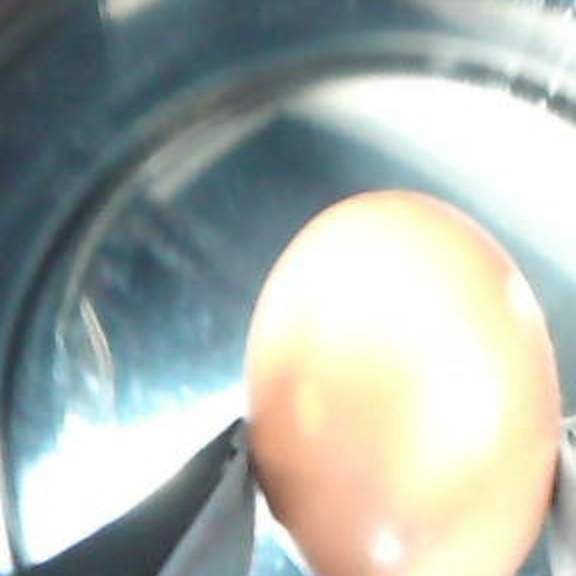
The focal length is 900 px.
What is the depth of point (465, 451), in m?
0.109
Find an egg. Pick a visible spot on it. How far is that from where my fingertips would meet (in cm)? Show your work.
Where the fingertips would meet: pixel (415, 439), depth ≈ 13.4 cm
Egg: pixel (403, 379), depth ≈ 11.0 cm
Ahead = object depth - fingertip depth = 11.0 - 13.4 = -2.4 cm
Right of the fingertips ≈ -0.1 cm
Down from the fingertips ≈ -1.2 cm
Straight-line distance = sqrt(ahead^2 + right^2 + down^2) = sqrt((-2.4)^2 + (-0.1)^2 + (-1.2)^2) = 2.7 cm
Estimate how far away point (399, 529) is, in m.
0.109
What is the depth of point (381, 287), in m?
0.116
